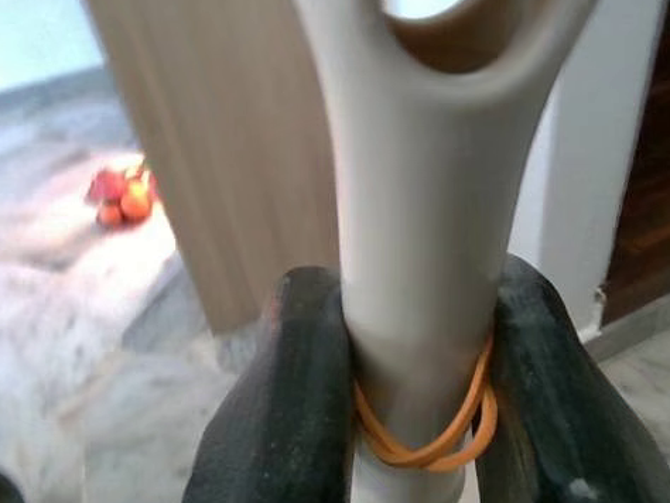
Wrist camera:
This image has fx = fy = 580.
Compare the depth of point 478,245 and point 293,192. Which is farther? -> Point 293,192.
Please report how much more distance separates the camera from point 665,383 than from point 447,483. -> 32.9 inches.
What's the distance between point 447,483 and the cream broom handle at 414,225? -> 2.1 inches.
